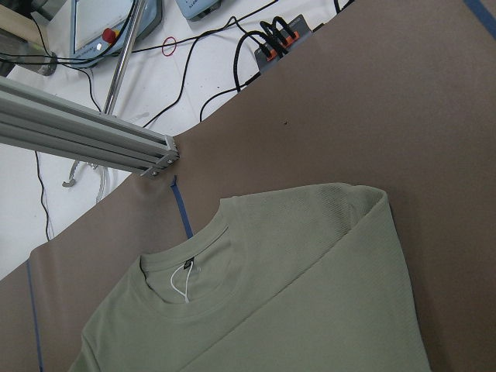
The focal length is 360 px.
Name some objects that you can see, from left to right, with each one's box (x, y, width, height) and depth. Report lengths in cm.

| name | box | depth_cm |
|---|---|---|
| aluminum profile beam | [0, 78, 179, 99] | 35.2 |
| green shirt | [71, 184, 359, 188] | 38.2 |
| red emergency stop button | [102, 28, 15, 16] | 77.2 |
| metal rod | [104, 0, 42, 115] | 70.6 |
| blue tape strip | [170, 175, 23, 64] | 49.0 |
| gray power strip | [254, 15, 58, 59] | 53.4 |

